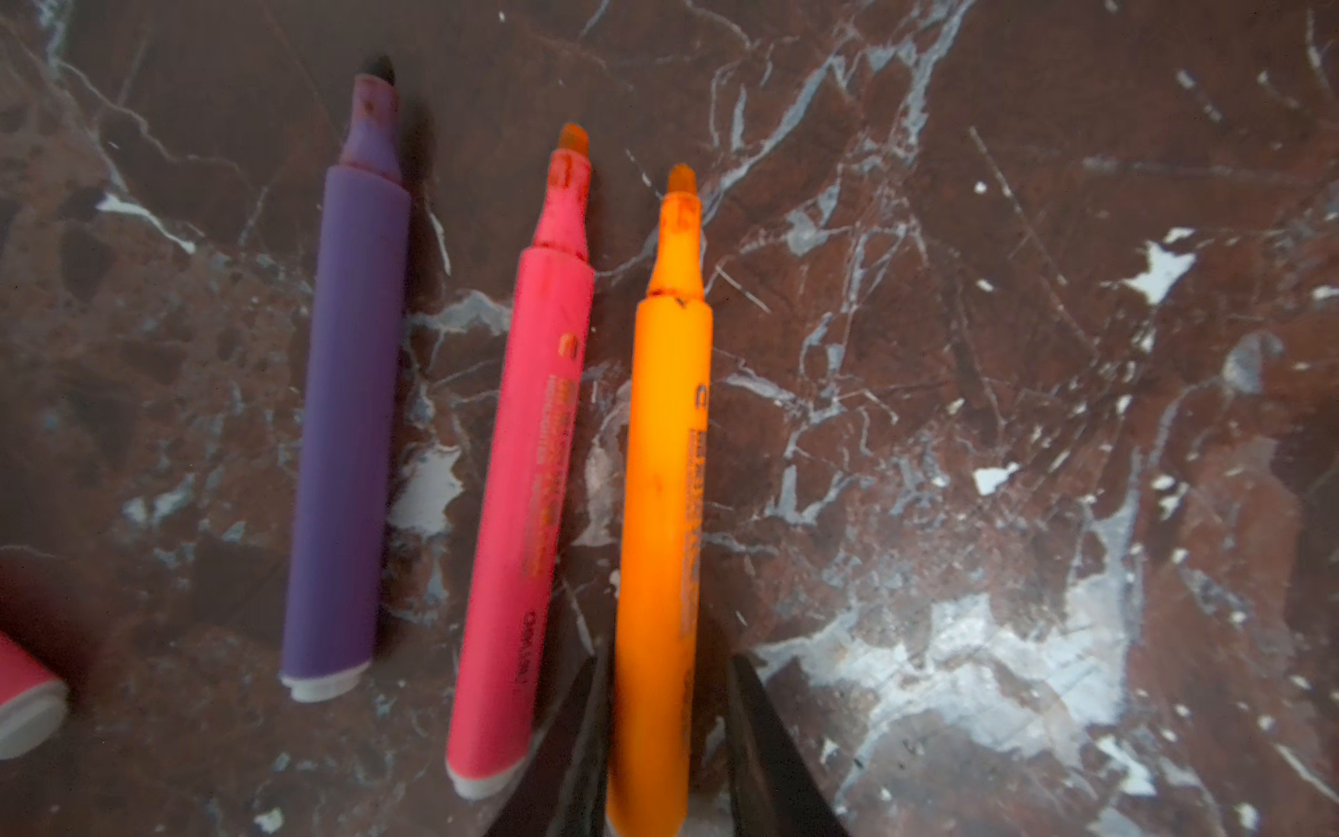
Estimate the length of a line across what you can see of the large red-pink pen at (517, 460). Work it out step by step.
Real size: about 1.5 cm
Edge pixels: (490, 456), (567, 468)
Size in the image = sqrt((567 - 490)^2 + (468 - 456)^2) = 78 px
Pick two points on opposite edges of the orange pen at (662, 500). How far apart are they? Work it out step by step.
Real size: about 1.4 cm
Edge pixels: (625, 499), (702, 503)
Size in the image = sqrt((702 - 625)^2 + (503 - 499)^2) = 77 px
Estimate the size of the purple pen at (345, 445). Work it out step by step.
Real size: about 12.2 cm
Edge pixels: (323, 699), (380, 58)
Size in the image = sqrt((380 - 323)^2 + (699 - 58)^2) = 644 px
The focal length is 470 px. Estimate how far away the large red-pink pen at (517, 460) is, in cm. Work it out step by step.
Distance = focal length * real size / size in the image = 470 * 1.5 / 78 = 9.0 cm
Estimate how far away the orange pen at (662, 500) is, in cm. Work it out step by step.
Distance = focal length * real size / size in the image = 470 * 1.4 / 77 = 8.5 cm
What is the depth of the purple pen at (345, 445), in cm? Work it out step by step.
Distance = focal length * real size / size in the image = 470 * 12.2 / 644 = 8.9 cm
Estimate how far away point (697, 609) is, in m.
0.10
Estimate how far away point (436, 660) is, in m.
0.10
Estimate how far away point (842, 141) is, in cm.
9.8
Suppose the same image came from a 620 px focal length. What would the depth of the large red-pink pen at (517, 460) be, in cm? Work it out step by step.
Distance = focal length * real size / size in the image = 620 * 1.5 / 78 = 11.9 cm
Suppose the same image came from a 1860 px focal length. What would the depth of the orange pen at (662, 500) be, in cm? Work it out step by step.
Distance = focal length * real size / size in the image = 1860 * 1.4 / 77 = 33.8 cm
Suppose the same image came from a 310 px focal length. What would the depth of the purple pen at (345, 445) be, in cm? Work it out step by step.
Distance = focal length * real size / size in the image = 310 * 12.2 / 644 = 5.9 cm
